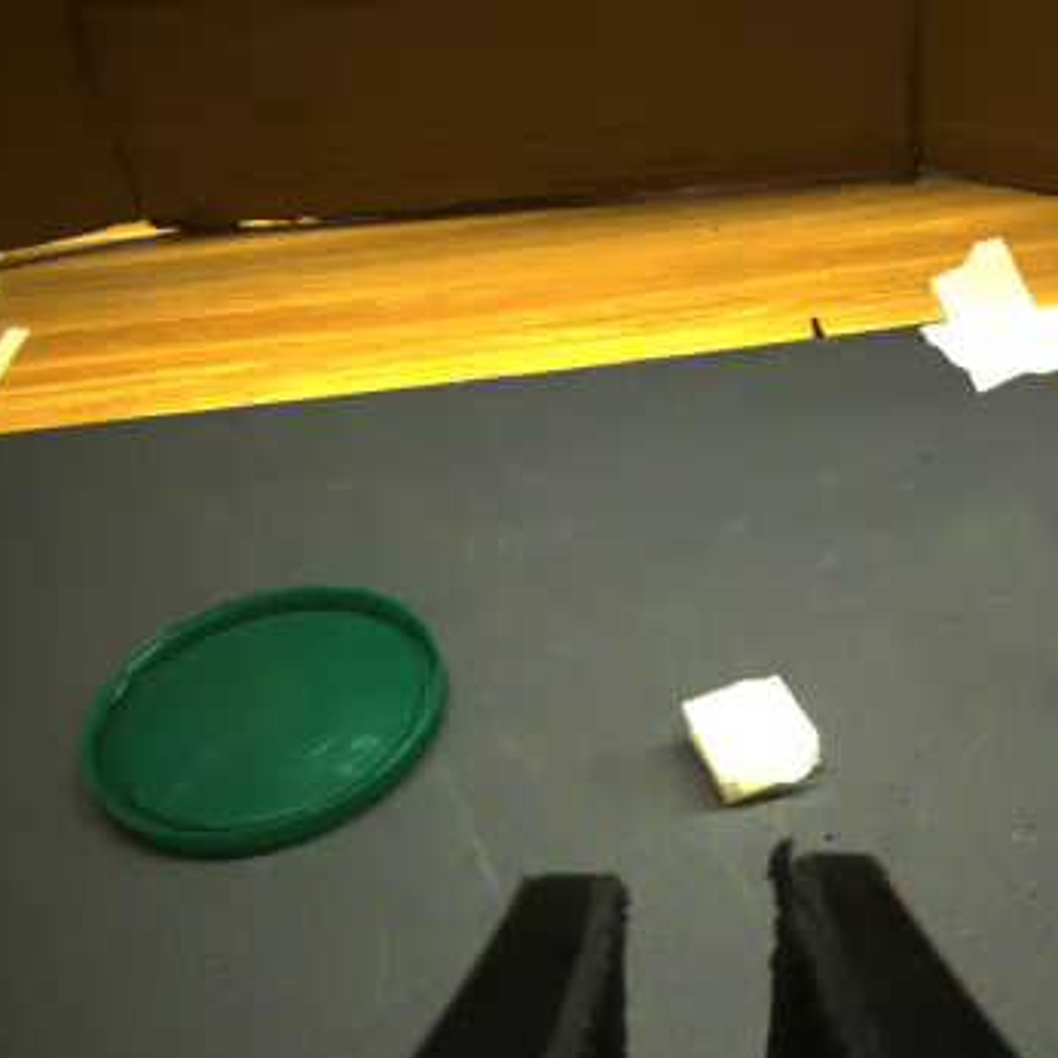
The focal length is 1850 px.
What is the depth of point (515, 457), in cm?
45.3
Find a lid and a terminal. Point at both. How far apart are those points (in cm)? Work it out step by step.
Lid: pixel (270, 720), depth ≈ 38.4 cm
Terminal: pixel (747, 738), depth ≈ 35.4 cm
Difference in the image plane ≈ 9.8 cm
Depth difference = 38.4 − 35.4 = 3.0 cm
Total distance = √(difference in the image plane² + depth difference²) = √(9.8² + 3.0²) = 10.2 cm
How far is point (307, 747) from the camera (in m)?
0.376
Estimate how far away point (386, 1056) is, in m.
0.317
